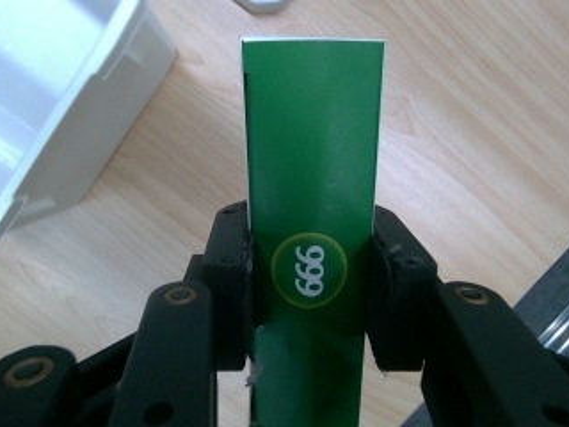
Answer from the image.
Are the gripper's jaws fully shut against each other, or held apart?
They are held apart, partly open around an object.

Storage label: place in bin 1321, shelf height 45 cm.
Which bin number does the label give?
Bin 1321

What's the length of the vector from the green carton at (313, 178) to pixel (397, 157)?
24.8 cm

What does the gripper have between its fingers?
It is holding a green box with a white number in a circle on it.

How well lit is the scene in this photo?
It is brightly lit, with the pale wood-look surface clearly visible.

